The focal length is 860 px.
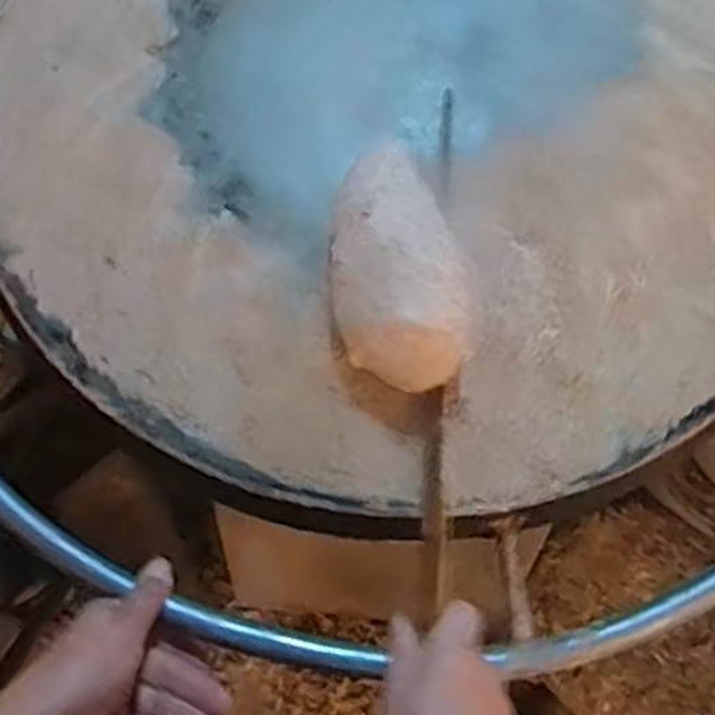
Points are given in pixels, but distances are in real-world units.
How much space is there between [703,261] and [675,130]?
101mm

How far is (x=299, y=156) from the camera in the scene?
1.961ft

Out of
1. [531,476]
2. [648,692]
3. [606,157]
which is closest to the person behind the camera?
[531,476]

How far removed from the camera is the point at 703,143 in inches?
23.47

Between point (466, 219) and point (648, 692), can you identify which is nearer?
point (466, 219)

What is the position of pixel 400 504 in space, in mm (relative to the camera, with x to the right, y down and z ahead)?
(27, 87, 527)

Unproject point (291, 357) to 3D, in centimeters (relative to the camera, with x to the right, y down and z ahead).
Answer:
(-4.2, -0.2, 55.6)

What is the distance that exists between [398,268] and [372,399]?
0.085 metres

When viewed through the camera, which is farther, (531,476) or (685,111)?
(685,111)

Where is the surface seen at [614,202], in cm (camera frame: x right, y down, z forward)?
(17.9, -10.9, 58.5)

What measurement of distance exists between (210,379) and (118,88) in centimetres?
23.4

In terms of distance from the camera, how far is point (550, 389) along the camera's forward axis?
55.0 cm

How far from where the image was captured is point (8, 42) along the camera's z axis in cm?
63.2

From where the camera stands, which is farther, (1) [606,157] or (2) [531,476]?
(1) [606,157]

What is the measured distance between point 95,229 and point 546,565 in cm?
76.0

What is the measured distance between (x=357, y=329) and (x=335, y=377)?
4.2 centimetres

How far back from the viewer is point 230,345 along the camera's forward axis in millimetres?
559

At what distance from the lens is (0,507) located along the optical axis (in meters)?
0.569

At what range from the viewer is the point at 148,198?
1.932ft

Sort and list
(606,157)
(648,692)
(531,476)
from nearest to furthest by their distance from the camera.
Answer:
(531,476) < (606,157) < (648,692)

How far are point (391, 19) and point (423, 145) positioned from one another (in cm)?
11.7

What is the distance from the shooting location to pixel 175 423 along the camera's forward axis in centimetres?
54.6

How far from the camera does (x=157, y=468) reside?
1.272 meters
